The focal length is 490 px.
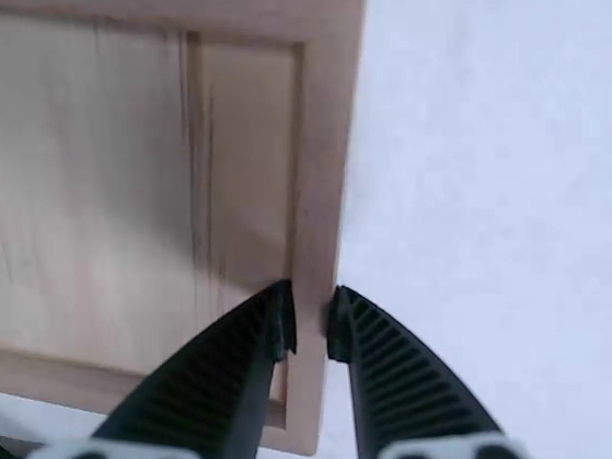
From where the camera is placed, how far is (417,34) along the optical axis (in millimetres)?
129

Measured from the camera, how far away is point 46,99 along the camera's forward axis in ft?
0.456

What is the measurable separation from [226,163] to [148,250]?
0.131ft

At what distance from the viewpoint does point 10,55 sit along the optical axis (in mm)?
135

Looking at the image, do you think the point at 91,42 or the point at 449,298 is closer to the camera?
the point at 91,42

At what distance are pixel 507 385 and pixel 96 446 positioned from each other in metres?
0.155

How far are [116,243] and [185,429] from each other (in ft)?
0.281

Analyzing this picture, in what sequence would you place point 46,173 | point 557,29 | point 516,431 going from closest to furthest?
1. point 557,29
2. point 46,173
3. point 516,431

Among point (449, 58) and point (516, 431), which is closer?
point (449, 58)

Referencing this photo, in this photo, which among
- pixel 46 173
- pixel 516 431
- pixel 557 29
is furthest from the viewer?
pixel 516 431

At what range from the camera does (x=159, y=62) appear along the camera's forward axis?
12.9cm

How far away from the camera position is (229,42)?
124 millimetres

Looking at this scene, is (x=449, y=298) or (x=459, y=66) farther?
(x=449, y=298)

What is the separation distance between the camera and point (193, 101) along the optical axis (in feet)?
0.433

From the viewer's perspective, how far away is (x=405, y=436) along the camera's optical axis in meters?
0.083

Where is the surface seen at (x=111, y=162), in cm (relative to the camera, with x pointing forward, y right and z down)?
(14.4, -5.5, -1.9)

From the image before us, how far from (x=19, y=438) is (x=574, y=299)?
26.2 centimetres

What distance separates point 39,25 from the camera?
0.130m

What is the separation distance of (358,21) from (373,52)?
0.025 metres

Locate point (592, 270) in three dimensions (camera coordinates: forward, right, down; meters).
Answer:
(0.152, 0.091, 0.013)

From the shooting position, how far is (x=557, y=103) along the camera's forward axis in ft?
0.424

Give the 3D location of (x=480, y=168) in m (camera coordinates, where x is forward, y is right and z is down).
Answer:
(0.144, 0.051, -0.018)
